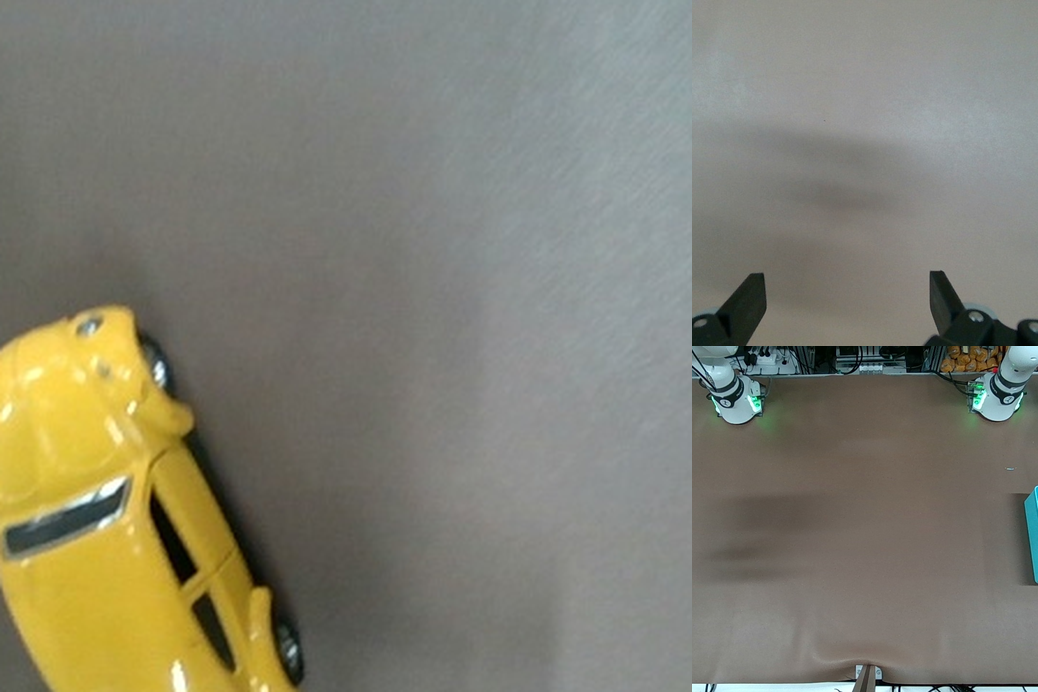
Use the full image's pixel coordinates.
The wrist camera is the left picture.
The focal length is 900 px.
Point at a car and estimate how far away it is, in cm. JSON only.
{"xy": [117, 554], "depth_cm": 17.2}
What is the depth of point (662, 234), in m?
0.182
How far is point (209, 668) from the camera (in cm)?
17.9
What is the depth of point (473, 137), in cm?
18.2
